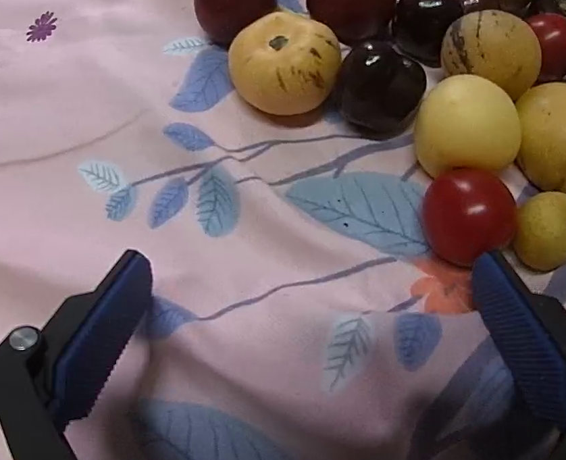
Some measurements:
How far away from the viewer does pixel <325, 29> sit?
146 mm.

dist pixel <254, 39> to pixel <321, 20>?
37 mm.

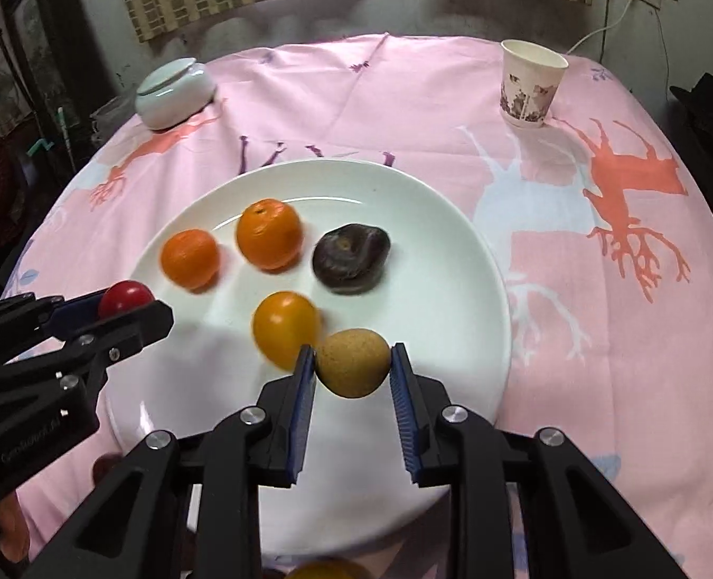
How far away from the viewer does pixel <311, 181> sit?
236 mm.

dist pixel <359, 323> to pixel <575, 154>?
261 mm.

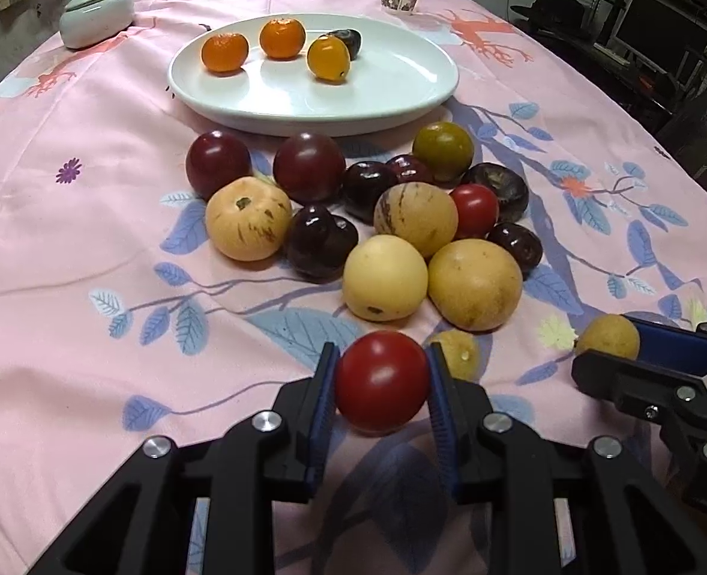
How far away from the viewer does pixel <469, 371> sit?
140 mm.

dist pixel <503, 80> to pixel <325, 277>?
333 mm.

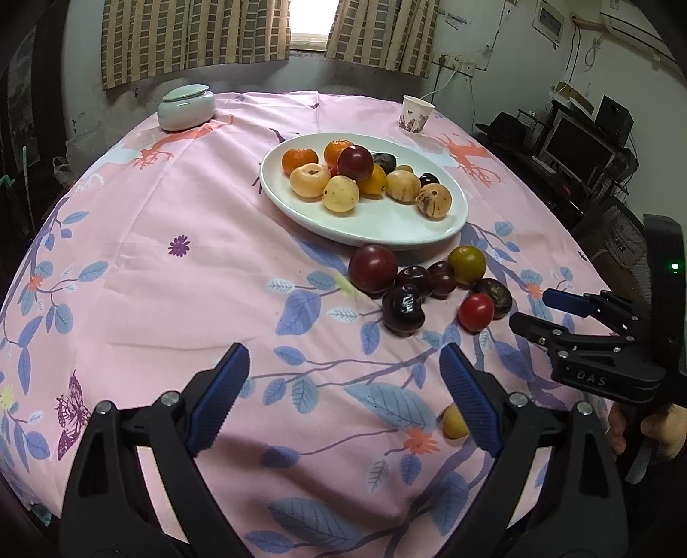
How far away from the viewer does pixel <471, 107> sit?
1124 mm.

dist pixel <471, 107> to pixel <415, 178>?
1295 mm.

